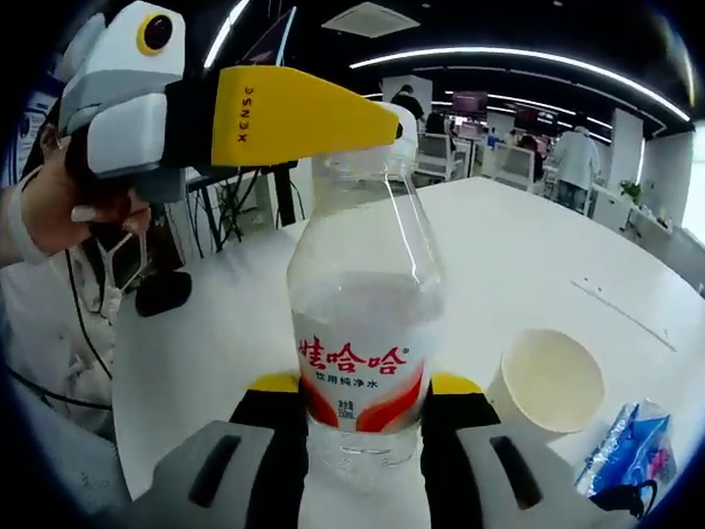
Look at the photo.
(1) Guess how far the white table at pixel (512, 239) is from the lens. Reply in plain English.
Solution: The white table at pixel (512, 239) has a depth from the camera of 37.8 centimeters.
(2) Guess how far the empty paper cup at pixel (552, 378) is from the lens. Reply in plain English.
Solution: The empty paper cup at pixel (552, 378) has a depth from the camera of 9.7 centimeters.
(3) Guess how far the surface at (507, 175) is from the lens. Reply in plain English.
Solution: The surface at (507, 175) has a depth from the camera of 199.5 centimeters.
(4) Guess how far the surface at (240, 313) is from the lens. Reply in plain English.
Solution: The surface at (240, 313) has a depth from the camera of 24.2 centimeters.
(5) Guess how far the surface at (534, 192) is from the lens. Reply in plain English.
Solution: The surface at (534, 192) has a depth from the camera of 186.4 centimeters.
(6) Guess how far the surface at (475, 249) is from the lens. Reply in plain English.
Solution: The surface at (475, 249) has a depth from the camera of 34.6 centimeters.
